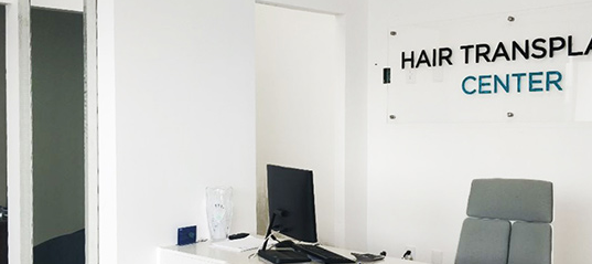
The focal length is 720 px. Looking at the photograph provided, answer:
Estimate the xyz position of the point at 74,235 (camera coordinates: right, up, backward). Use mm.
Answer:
(-1217, -570, -4013)

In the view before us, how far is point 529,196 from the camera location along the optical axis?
3.57m

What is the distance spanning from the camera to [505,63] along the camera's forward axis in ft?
14.8

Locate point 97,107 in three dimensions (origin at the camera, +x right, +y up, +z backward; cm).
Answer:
(-105, 13, -387)

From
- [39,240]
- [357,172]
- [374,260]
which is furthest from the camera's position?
[357,172]

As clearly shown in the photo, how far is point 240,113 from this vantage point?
14.3 ft

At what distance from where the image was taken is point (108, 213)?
12.4 feet

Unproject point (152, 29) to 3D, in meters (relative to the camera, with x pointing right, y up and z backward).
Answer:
(-0.77, 0.55, -3.92)

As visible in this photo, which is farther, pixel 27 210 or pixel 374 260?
pixel 27 210

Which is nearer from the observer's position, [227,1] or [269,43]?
[227,1]

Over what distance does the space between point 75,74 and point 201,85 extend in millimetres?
685

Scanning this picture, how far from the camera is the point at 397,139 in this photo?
5130 millimetres

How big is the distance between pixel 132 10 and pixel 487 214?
2.13 meters

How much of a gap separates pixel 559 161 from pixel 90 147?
2693 millimetres

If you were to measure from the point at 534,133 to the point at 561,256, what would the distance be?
2.48 ft

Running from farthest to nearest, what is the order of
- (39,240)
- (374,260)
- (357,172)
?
1. (357,172)
2. (39,240)
3. (374,260)

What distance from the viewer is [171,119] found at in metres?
4.00

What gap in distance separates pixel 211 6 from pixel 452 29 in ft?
5.39

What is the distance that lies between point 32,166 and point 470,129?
273 centimetres

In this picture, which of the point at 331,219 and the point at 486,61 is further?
the point at 331,219

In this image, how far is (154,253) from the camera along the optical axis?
154 inches

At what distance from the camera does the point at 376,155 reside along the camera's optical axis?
17.4 ft

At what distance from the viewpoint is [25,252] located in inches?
171
